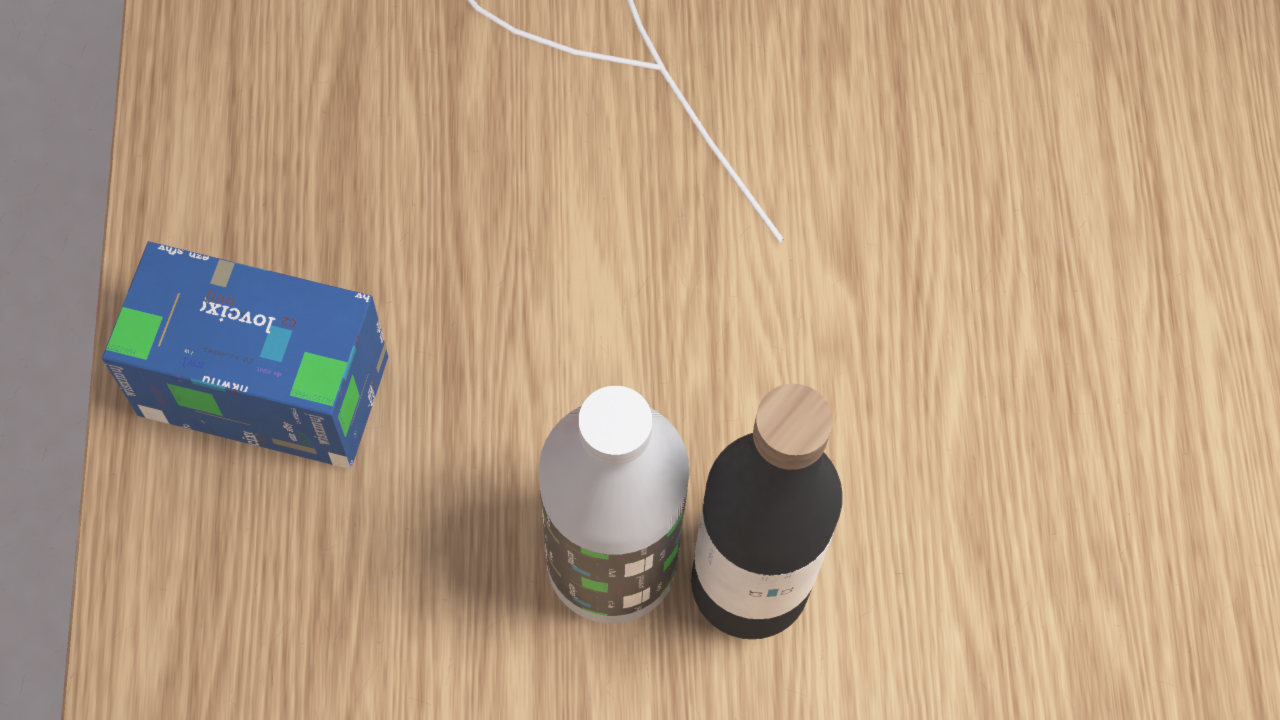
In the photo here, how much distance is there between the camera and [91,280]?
1.91 m

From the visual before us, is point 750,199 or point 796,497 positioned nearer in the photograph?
point 796,497

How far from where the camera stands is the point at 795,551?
2.686ft

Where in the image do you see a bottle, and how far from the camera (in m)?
(613, 505), 0.808 m

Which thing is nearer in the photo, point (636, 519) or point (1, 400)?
point (636, 519)

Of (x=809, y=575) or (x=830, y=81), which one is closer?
(x=809, y=575)

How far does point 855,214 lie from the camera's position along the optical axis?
1041mm

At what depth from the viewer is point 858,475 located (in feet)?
3.23

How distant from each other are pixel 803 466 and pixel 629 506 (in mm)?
90

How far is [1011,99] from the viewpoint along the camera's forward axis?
1.07 metres

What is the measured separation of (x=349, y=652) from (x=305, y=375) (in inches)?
5.56

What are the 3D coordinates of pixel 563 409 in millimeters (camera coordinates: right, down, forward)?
(-40, 26, 994)

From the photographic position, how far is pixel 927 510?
3.205ft

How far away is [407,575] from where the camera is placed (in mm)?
958

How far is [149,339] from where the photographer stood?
36.13 inches

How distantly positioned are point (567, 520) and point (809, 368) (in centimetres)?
22.8

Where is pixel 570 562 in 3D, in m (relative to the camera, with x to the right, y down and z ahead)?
(-0.032, 0.093, 0.874)

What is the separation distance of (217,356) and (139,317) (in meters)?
0.04
